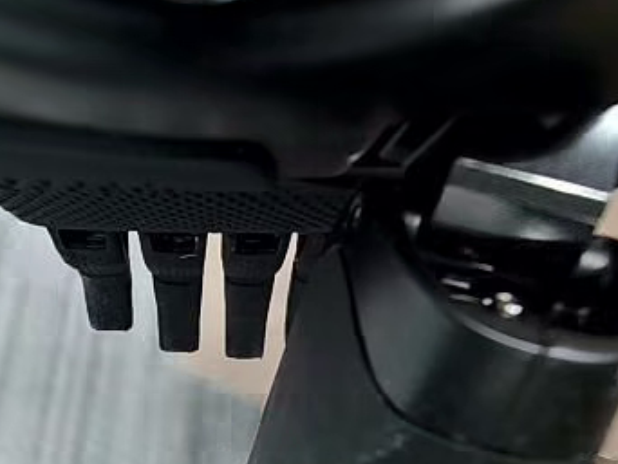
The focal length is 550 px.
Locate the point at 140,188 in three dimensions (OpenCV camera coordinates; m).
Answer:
(-0.022, -0.006, 0.070)

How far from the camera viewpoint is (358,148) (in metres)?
0.06

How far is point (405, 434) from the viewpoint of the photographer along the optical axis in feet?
0.20

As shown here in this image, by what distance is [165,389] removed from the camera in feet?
1.70

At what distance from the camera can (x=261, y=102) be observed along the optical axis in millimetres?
54

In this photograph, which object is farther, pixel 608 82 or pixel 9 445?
pixel 9 445

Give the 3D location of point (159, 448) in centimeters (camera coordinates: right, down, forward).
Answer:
(-14.0, 20.5, 48.3)

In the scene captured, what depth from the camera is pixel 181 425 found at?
50.0cm

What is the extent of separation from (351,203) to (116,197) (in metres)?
0.03

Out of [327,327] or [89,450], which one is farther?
[89,450]

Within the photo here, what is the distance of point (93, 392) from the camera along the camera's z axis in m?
0.50

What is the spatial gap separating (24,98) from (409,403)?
5.0 centimetres

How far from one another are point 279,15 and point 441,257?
31mm

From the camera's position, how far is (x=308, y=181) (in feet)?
0.23

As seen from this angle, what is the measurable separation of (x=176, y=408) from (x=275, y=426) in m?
0.47

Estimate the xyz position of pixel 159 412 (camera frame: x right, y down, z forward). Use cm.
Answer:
(-14.5, 17.5, 50.3)

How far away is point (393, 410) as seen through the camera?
2.41 inches

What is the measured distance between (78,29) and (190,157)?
0.65 inches

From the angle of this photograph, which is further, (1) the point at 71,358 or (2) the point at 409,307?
(1) the point at 71,358

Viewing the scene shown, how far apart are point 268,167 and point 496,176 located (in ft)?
0.08

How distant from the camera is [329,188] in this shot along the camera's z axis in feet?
0.23
